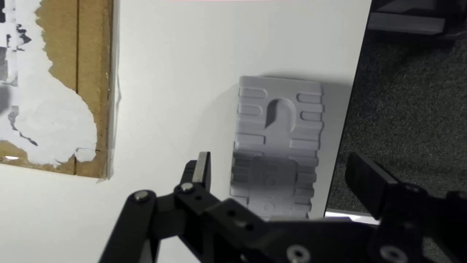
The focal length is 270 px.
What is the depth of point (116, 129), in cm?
23.6
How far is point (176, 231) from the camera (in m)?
0.113
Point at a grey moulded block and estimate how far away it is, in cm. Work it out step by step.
Location: (281, 108)
Opposite edges: (234, 145), (316, 152)
Size in the image = √((316 - 234)² + (152 - 145)²) = 82 px
True size ≈ 5.6 cm
Distance = focal length × true size / size in the image = 270 × 5.6 / 82 = 18.4 cm
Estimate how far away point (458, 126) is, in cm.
102.6
